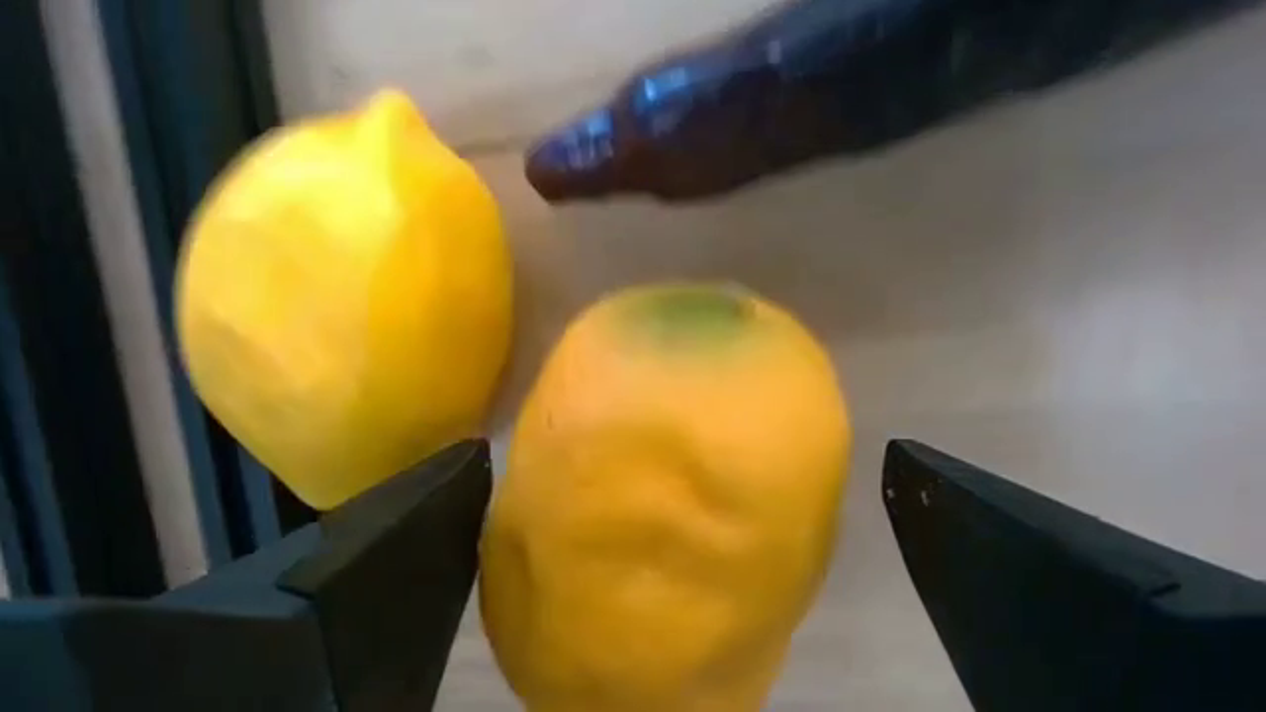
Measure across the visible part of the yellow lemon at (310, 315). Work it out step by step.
Physical size: about 5.6 cm
Endpoints: (190, 378), (501, 216)
Size in the image = sqrt((501 - 190)^2 + (378 - 216)^2) = 351 px
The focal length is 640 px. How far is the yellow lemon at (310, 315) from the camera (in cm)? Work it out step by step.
Distance = focal length * physical size / size in the image = 640 * 5.6 / 351 = 10.2 cm
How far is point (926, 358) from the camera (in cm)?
12.1
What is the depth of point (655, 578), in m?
0.081
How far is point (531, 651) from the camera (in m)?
0.085
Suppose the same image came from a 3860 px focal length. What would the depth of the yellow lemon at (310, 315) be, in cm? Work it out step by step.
Distance = focal length * physical size / size in the image = 3860 * 5.6 / 351 = 61.6 cm
